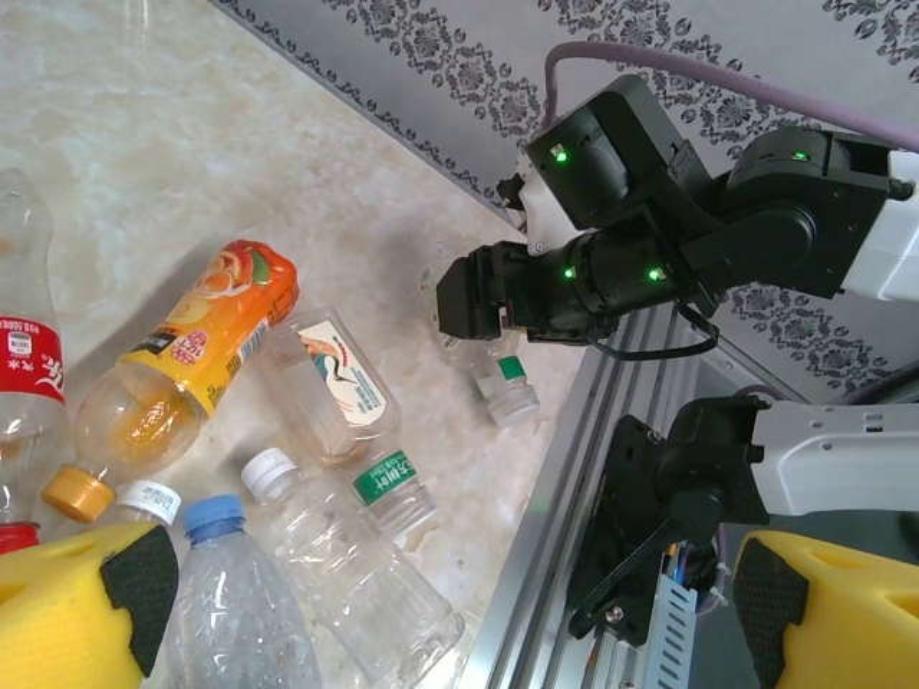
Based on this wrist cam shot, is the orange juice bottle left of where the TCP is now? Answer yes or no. Yes
